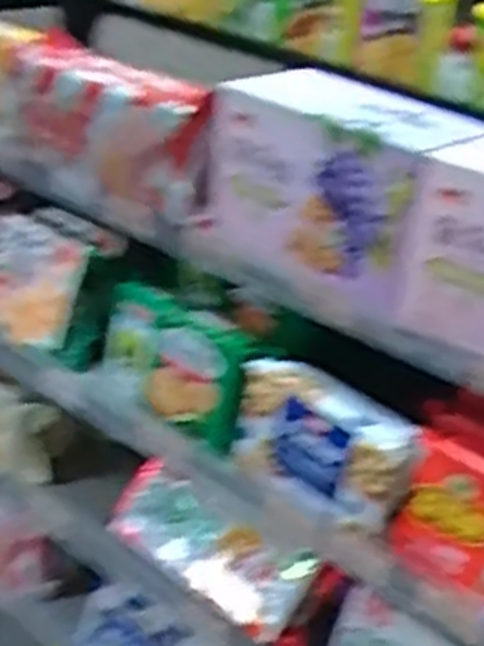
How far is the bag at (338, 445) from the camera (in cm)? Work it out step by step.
Edge pixels: (242, 392), (408, 490)
Physical size ≈ 15.7 cm
Size in pixels = √((408 - 242)² + (490 - 392)²) = 193 px
Focal length ≈ 1040 px
Distance from the camera = focal length × physical size / size in pixels = 1040 × 15.7 / 193 = 84.6 cm
